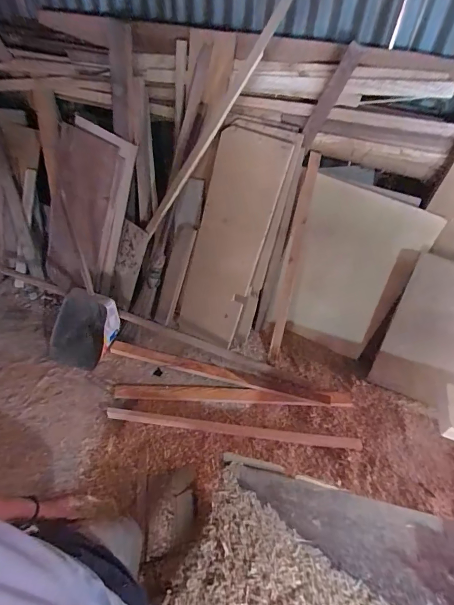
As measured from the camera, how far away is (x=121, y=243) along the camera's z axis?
1838 mm

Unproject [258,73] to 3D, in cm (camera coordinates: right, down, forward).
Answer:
(11.9, -86.2, 134.5)

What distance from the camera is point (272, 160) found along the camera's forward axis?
57.66 inches

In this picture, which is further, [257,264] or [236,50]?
[257,264]

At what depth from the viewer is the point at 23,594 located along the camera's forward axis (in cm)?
33.0

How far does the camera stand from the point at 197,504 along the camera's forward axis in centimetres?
125.2

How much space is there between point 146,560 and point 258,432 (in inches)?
24.42

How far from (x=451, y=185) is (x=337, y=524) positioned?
1147mm

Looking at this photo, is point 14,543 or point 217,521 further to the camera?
point 217,521

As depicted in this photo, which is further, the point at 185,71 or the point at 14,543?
the point at 185,71

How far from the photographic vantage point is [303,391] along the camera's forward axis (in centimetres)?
171.6

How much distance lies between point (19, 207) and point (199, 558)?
199.1 centimetres

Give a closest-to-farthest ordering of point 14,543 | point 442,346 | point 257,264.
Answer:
point 14,543, point 442,346, point 257,264

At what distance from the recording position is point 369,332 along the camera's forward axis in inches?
67.89

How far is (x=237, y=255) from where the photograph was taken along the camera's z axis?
5.725 feet

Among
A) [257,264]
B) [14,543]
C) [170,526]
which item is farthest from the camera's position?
[257,264]

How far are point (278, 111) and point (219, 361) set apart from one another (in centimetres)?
112.5

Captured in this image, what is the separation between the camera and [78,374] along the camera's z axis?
170.4 cm

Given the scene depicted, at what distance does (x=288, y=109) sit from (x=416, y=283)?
2.783 feet

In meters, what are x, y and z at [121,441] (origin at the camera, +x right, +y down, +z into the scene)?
(-0.444, 0.585, 1.507)

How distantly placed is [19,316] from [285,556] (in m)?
1.765

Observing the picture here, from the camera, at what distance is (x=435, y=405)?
5.320ft

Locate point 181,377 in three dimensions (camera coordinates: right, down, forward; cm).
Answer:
(-21.4, 35.4, 168.1)
